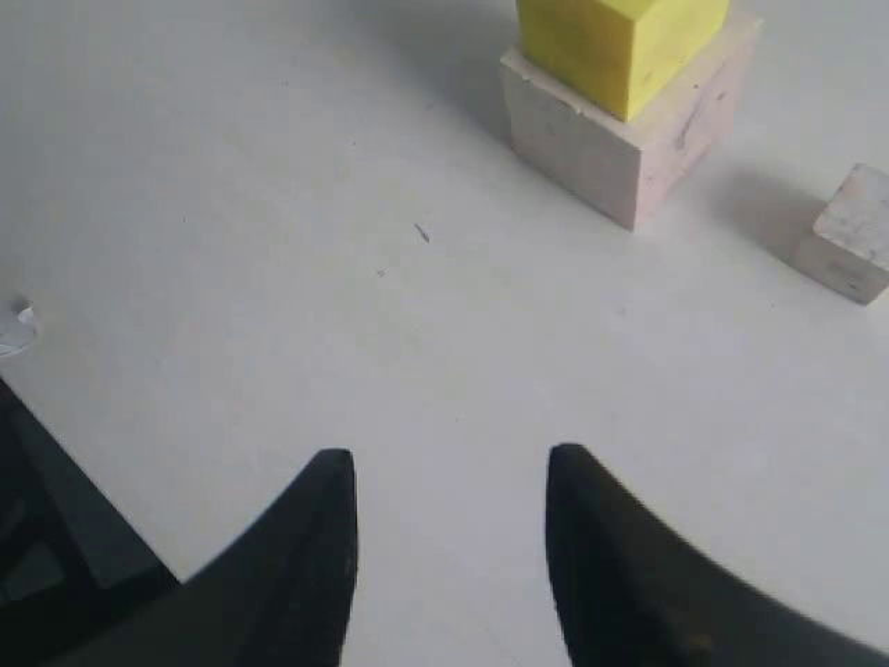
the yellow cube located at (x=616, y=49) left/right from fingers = right by 6.4cm
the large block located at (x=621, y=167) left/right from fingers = right by 8.1cm
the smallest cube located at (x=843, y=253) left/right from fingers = right by 17.1cm
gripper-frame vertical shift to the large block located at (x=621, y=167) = up by 2.5cm
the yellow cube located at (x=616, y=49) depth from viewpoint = 25.3cm
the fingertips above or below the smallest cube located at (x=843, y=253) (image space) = below
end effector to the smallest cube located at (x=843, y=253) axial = 17.9cm
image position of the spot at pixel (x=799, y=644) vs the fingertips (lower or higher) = lower
